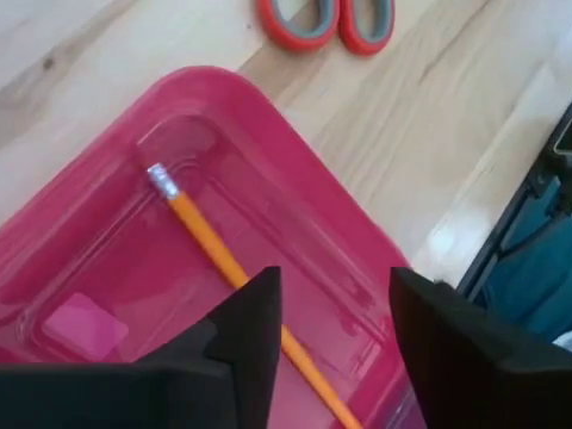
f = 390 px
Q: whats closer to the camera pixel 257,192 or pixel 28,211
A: Pixel 28,211.
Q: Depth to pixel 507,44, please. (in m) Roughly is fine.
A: 0.25m.
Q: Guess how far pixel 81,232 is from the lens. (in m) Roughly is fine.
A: 0.14m.
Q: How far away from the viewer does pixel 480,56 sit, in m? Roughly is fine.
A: 0.24m.
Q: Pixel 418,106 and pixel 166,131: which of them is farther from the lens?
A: Pixel 418,106.
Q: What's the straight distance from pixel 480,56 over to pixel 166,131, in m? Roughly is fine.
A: 0.20m.
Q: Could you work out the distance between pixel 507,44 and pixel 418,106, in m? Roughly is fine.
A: 0.09m.
